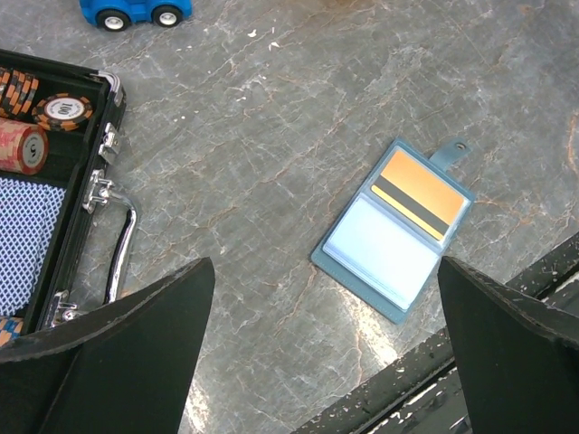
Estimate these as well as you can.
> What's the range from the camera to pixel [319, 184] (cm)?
37.5 cm
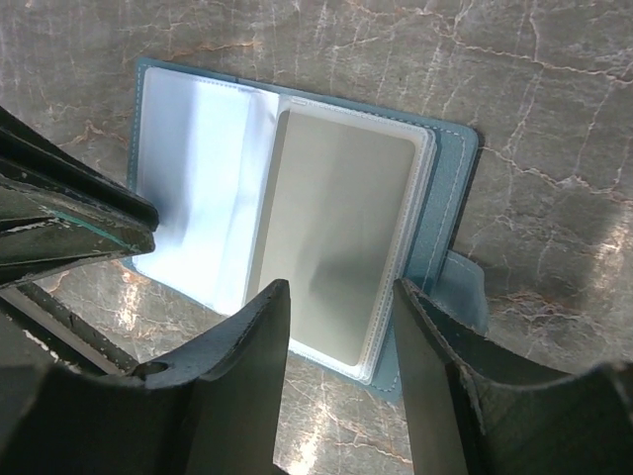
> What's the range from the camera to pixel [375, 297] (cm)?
15.7 cm
